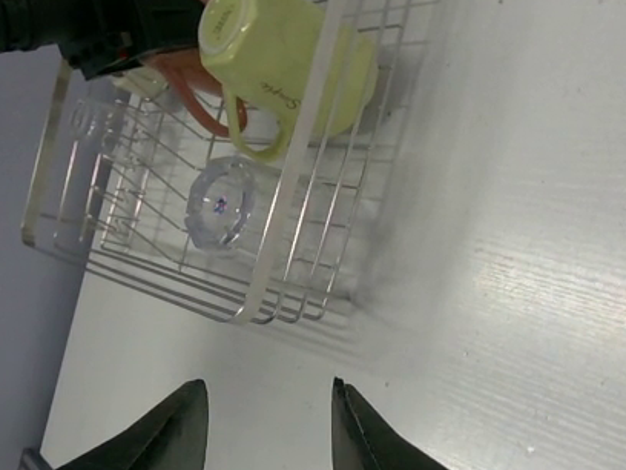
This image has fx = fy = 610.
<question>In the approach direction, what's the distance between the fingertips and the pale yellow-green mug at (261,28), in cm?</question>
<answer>29.7 centimetres</answer>
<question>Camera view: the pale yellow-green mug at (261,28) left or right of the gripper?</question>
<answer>left</answer>
